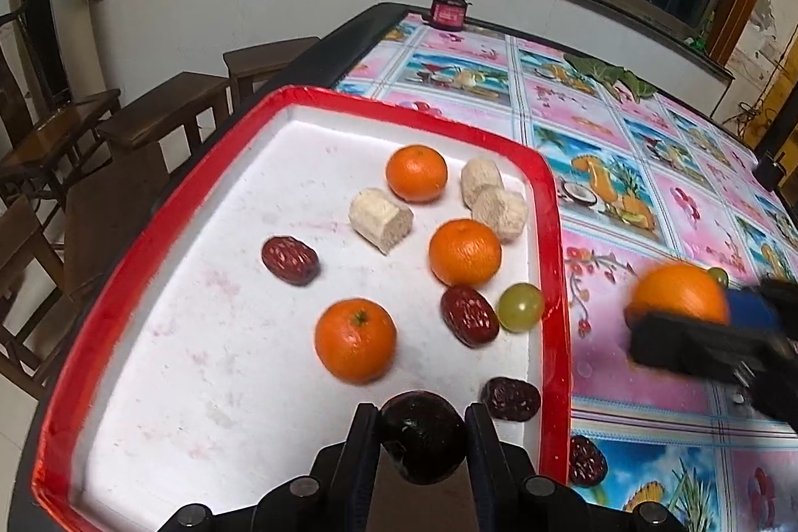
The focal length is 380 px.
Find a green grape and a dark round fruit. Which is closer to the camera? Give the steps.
Green grape: pixel (520, 307), depth ~ 18.2 cm
Dark round fruit: pixel (423, 438), depth ~ 10.6 cm
Depths: 10.6 < 18.2
Answer: dark round fruit
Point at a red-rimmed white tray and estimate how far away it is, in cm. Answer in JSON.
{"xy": [298, 97], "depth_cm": 23.9}
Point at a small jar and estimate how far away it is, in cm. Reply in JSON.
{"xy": [451, 10], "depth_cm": 45.9}
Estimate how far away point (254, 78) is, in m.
0.945
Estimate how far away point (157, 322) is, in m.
0.155
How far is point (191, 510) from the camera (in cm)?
6.3
